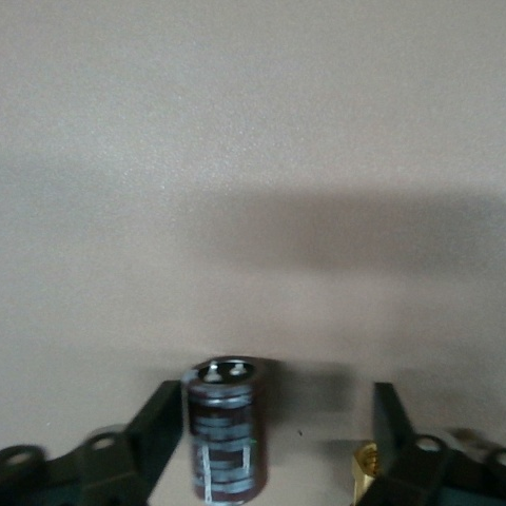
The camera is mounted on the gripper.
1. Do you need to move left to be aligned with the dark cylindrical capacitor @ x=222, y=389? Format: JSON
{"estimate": true}
